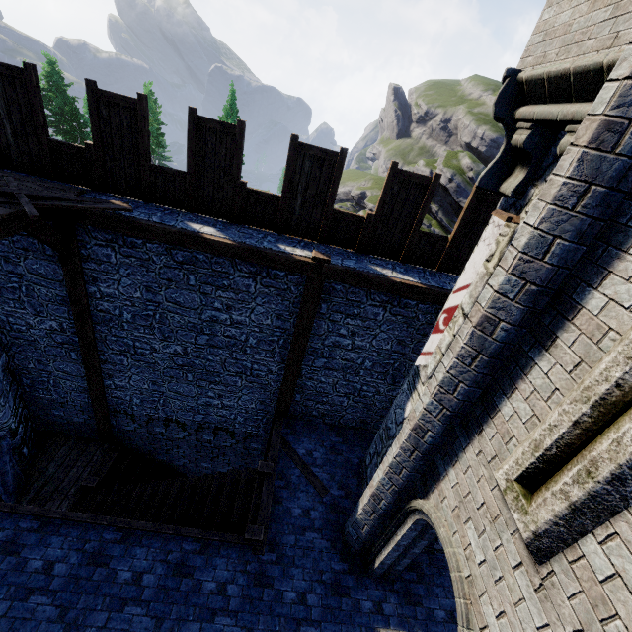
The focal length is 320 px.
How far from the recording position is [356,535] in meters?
6.41

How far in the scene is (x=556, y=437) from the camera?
113 inches

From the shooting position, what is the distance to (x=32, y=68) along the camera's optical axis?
5.80 metres

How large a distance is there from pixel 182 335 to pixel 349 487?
5636 millimetres

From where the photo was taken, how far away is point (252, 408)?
9.16 metres

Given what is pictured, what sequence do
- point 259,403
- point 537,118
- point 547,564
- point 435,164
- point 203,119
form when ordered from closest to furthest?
point 547,564 → point 537,118 → point 203,119 → point 259,403 → point 435,164

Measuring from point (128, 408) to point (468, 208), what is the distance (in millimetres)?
10479

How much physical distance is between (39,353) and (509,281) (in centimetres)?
1058

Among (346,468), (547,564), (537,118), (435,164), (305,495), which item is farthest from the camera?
(435,164)

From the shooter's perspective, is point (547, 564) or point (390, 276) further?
point (390, 276)

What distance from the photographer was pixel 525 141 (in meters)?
3.94

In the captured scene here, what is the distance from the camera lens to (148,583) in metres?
5.61

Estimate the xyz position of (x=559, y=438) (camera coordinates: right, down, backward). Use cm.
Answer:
(219, 111, -284)

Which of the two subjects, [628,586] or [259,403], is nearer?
[628,586]

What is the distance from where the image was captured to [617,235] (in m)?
2.85

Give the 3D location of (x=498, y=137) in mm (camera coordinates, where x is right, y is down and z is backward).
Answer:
(35495, -34725, -61562)

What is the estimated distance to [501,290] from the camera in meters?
3.47

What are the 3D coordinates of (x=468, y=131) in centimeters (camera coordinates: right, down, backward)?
(3126, -3774, -6475)

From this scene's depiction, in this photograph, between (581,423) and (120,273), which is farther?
(120,273)

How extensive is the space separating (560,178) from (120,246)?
7.34m

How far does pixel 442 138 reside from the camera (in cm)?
7112

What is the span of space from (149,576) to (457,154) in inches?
2319

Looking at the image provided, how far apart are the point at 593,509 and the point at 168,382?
28.9 ft
